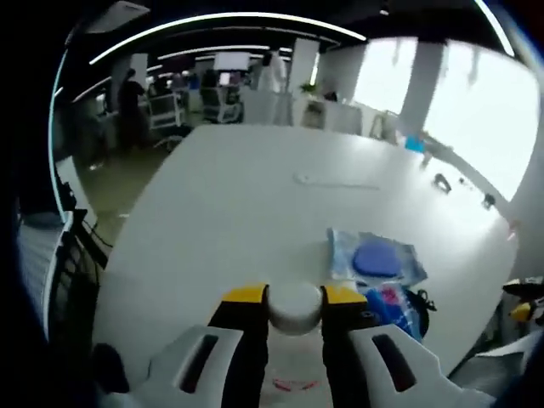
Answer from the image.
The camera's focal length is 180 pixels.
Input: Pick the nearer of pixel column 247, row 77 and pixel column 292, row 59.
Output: pixel column 247, row 77
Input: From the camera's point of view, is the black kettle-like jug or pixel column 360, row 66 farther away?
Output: no black kettle-like jug in this image
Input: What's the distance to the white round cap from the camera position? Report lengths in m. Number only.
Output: 0.084
